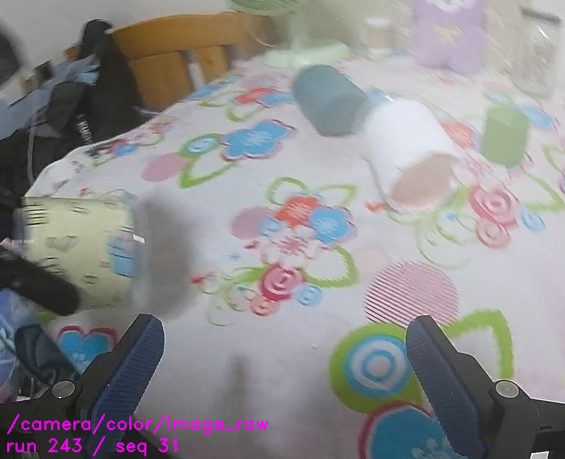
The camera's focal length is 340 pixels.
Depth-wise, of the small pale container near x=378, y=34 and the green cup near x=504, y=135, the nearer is the green cup.
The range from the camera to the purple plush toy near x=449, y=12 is 42 cm.
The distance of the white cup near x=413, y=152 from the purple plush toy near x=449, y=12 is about 42 cm.
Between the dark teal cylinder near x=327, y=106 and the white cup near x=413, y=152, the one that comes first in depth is the white cup.
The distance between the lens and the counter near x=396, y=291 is 20 cm.
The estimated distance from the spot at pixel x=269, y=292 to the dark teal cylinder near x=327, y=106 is 20 cm.
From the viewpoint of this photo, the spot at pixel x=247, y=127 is 40 cm away.
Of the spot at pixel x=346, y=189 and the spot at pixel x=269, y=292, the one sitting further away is the spot at pixel x=346, y=189.
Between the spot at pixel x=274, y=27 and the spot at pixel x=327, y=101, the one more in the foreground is the spot at pixel x=327, y=101.
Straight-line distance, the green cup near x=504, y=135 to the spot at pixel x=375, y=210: 15 cm.
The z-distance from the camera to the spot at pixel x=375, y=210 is 26 cm.
